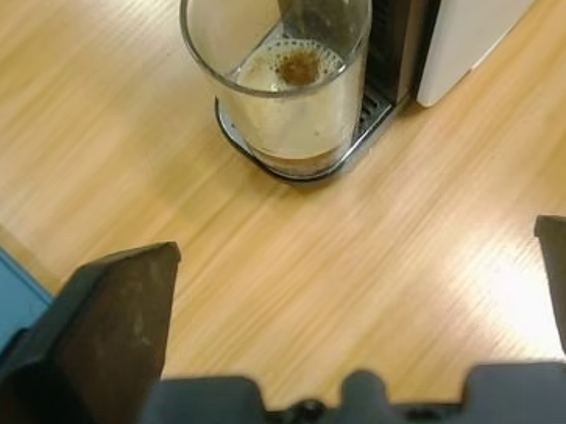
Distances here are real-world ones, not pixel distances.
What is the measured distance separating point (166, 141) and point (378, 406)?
268 mm

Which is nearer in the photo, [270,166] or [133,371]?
[133,371]

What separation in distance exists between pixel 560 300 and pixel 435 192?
17.4cm

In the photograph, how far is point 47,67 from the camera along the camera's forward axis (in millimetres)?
325

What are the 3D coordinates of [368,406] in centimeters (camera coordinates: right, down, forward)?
(1.0, 2.3, 5.2)

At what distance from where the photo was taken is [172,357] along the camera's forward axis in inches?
10.15

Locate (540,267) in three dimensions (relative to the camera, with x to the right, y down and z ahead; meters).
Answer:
(0.148, 0.031, 0.248)

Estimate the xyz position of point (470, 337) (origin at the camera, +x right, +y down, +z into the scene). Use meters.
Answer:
(0.104, 0.069, 0.240)

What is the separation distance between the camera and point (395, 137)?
285 millimetres

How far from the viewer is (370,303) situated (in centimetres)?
25.3

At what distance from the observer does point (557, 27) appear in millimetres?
297

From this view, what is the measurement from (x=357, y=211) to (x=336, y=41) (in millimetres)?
90

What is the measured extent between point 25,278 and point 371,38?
224mm

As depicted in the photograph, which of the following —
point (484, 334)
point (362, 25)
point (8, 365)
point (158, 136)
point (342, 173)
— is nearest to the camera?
point (8, 365)

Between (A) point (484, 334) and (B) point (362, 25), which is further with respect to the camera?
(A) point (484, 334)

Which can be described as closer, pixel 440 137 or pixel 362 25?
pixel 362 25

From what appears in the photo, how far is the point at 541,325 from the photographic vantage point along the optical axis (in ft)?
0.78

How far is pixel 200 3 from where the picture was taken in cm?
20.5

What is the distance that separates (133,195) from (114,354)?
207 mm

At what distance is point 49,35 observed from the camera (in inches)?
13.10

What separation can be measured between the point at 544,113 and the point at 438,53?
0.10 metres

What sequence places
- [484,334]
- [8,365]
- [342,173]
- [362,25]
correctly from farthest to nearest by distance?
[342,173] > [484,334] > [362,25] > [8,365]

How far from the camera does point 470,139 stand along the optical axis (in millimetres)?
279
